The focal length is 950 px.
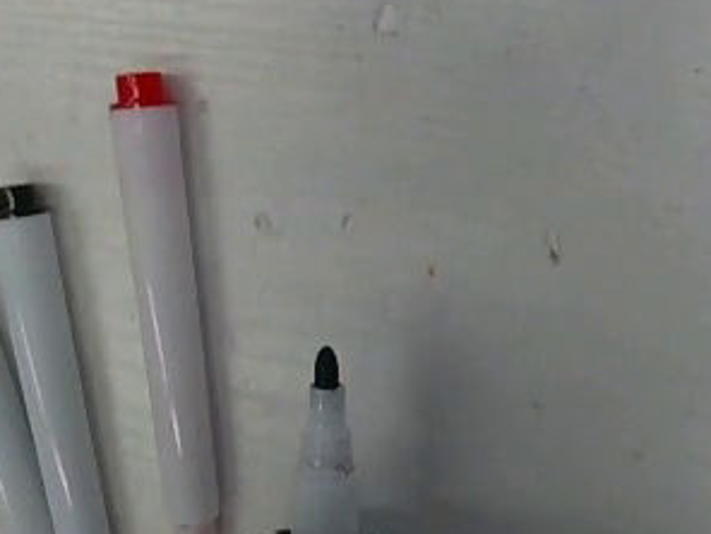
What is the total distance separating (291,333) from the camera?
14.9 cm

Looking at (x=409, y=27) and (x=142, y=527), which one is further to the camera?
(x=142, y=527)

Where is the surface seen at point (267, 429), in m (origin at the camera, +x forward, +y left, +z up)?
(0.153, 0.014, -0.027)

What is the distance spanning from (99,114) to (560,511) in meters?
0.095

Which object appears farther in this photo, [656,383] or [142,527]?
[142,527]

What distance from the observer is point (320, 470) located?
132mm

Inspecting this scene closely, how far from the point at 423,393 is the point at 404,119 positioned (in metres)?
0.041

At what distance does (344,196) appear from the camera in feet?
0.470

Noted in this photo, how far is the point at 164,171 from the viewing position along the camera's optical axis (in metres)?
0.145

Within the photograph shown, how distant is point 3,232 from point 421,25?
0.071 metres

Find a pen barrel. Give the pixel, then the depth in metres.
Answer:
[327, 455], 0.132 metres

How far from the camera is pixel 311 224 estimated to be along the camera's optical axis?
0.476ft

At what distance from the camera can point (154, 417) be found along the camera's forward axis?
0.504 feet

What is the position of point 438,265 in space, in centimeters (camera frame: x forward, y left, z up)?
(14.2, -1.2, 0.0)

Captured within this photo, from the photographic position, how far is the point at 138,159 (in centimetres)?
14.4

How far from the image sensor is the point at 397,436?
14.8 centimetres

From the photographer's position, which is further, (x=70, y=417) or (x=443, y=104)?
(x=70, y=417)

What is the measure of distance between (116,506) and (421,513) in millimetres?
55
